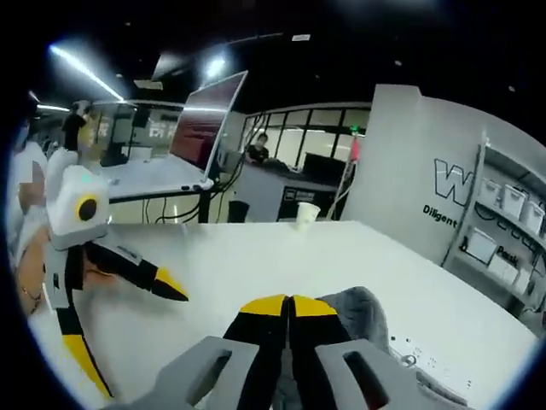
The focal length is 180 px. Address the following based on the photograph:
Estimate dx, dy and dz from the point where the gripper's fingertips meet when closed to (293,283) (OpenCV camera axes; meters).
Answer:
(0.009, 0.081, 0.202)

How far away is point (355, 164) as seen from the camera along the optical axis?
2.29 metres

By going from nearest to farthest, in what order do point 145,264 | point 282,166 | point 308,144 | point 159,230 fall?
point 145,264 < point 159,230 < point 282,166 < point 308,144

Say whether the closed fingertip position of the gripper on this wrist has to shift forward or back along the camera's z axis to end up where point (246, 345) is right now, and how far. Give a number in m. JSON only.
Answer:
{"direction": "back", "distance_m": 0.074}

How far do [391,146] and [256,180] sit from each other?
6.452 ft

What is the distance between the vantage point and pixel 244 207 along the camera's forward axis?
2.35 m

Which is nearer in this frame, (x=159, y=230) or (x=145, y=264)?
(x=145, y=264)

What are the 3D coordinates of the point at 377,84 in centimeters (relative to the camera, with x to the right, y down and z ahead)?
(147.8, -200.1, 198.6)

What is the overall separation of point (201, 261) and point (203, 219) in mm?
229

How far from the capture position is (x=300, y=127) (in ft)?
14.45

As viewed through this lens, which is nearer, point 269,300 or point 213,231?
point 269,300

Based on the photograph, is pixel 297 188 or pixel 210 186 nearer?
pixel 210 186

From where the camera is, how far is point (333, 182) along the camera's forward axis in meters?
2.80

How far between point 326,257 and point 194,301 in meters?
0.34

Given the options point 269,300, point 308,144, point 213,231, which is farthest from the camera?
point 308,144

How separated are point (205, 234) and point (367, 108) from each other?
3.64 metres

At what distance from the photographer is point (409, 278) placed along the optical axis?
429 millimetres

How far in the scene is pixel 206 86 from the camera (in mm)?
381

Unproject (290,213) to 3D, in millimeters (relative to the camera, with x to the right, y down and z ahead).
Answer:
(98, 17, 2237)

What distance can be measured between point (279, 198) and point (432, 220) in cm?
201.4

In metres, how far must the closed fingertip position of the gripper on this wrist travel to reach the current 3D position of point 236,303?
0.17

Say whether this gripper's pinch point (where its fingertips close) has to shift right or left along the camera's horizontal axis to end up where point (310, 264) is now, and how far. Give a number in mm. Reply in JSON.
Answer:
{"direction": "right", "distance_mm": 56}

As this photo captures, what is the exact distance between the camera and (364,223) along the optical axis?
239.4 cm

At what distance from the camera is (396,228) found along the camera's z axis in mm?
2091

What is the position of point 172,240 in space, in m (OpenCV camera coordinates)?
(-0.243, 0.062, 0.343)

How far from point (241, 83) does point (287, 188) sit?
1812 millimetres

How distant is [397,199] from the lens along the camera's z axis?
2.06 metres
